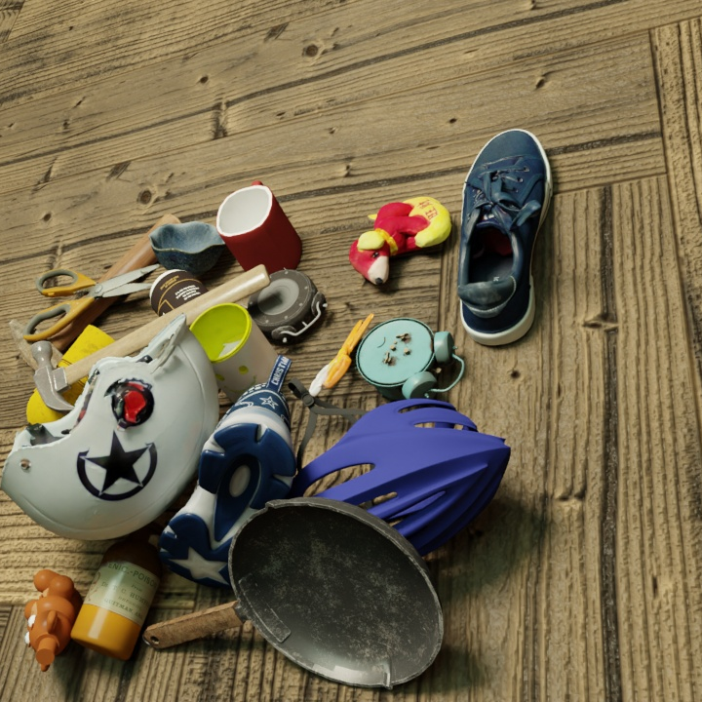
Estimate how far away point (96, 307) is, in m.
1.276
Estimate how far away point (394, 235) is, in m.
1.052
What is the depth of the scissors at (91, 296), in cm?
126.6
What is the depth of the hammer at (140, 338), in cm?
110.3
